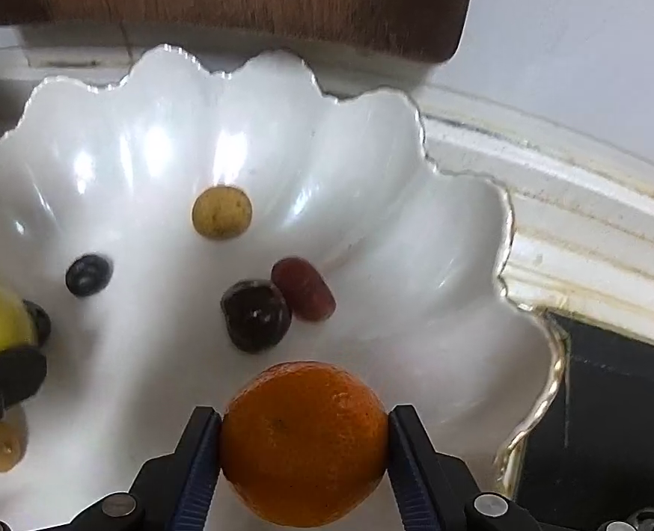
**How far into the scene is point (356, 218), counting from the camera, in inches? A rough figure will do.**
About 8 in from the camera.

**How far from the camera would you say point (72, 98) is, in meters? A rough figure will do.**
Point (72, 98) sits about 0.20 m away.

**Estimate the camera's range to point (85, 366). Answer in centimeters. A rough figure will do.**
It's roughly 18 cm from the lens.

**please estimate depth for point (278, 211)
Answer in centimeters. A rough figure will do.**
Approximately 22 cm.

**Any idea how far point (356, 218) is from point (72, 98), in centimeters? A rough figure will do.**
Estimated: 16 cm.

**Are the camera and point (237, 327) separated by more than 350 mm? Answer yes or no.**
No

